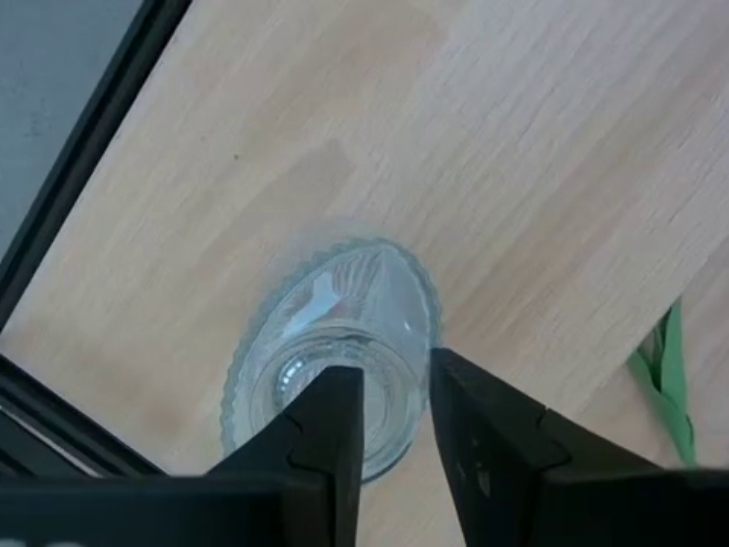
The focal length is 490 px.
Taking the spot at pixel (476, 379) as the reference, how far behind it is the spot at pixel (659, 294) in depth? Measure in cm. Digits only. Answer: 7.8
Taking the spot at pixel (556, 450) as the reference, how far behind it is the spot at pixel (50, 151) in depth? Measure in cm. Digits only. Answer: 105.9
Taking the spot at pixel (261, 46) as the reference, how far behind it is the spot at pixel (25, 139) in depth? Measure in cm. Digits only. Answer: 96.1
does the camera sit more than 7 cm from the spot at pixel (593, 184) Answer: yes
